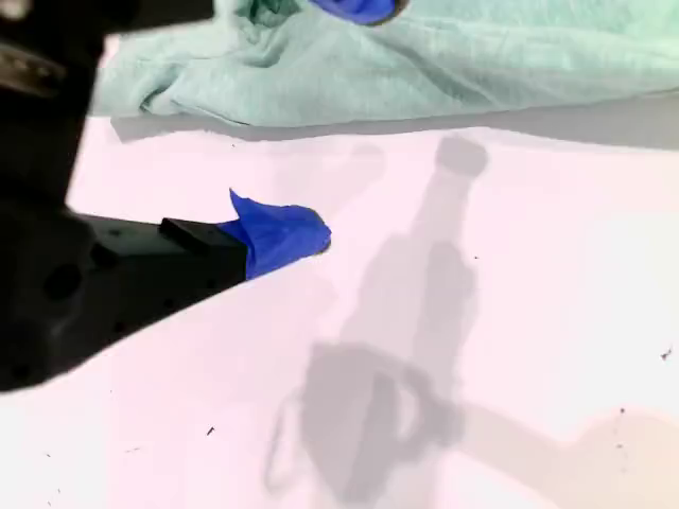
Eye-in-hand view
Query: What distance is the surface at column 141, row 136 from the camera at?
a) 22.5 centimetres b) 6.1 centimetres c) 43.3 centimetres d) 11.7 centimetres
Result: a
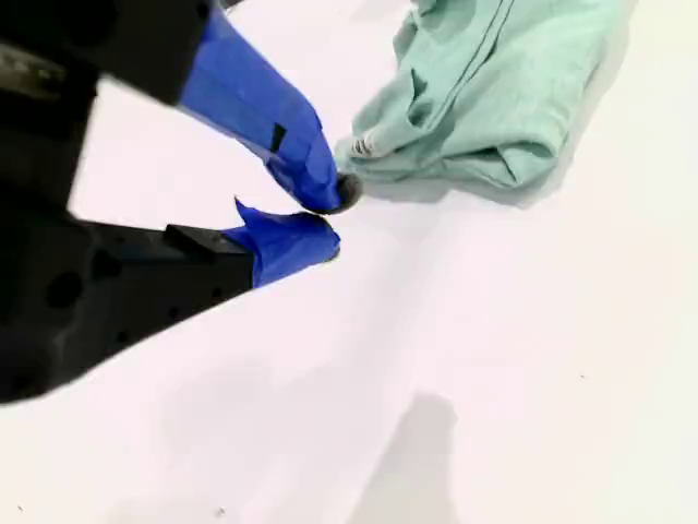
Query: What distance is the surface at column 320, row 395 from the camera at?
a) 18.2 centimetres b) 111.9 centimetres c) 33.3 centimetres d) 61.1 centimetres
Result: a
